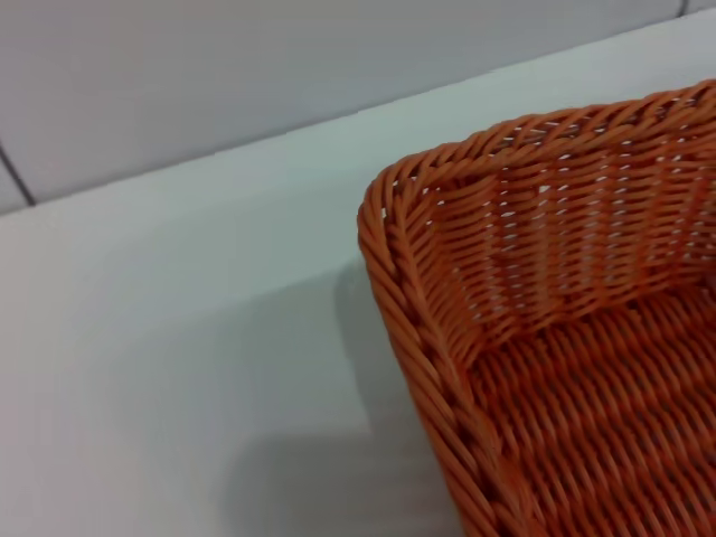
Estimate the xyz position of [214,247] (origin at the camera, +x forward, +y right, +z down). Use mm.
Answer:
(411, -82, -14)

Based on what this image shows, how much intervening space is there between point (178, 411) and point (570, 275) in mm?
213

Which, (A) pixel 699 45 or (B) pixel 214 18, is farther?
(A) pixel 699 45

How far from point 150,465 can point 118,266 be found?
0.129 metres

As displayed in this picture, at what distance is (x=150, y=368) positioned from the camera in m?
0.365

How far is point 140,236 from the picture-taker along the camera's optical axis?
16.53 inches

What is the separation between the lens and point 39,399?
0.358 m

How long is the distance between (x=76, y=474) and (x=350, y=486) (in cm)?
13.3

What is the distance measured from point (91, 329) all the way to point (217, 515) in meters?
0.132

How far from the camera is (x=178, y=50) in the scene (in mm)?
397

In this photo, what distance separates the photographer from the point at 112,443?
1.120 ft

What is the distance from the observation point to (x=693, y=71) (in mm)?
469

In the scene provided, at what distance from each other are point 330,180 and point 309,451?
0.590 feet

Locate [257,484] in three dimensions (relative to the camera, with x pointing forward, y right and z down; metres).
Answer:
(0.324, -0.044, 0.101)

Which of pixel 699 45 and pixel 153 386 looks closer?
pixel 153 386

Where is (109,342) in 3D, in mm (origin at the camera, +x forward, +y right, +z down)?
(376, -132, 39)

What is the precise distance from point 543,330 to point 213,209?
212 mm

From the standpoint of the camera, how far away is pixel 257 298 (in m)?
0.387

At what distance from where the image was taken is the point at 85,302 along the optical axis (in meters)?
0.393

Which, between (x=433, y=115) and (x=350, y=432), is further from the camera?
(x=433, y=115)

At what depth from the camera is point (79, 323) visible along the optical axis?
385 millimetres
